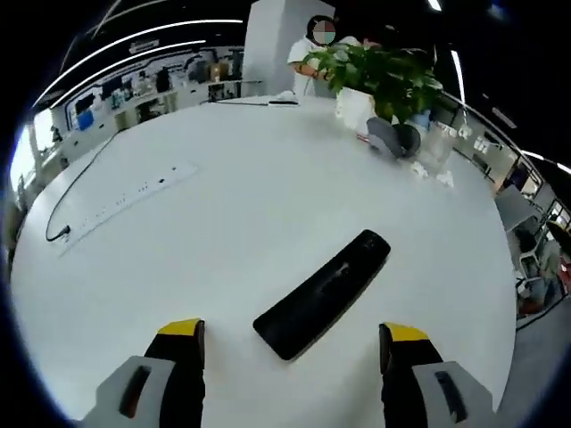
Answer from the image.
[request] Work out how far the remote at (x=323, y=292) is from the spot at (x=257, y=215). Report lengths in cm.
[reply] 11.1 cm
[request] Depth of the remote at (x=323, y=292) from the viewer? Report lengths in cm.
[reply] 14.1 cm
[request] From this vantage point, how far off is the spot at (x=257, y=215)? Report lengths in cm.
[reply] 20.4 cm
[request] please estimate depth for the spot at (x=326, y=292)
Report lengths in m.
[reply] 0.142 m
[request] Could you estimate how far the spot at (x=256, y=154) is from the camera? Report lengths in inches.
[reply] 11.7 in
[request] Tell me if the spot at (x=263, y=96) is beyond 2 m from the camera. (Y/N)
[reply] N
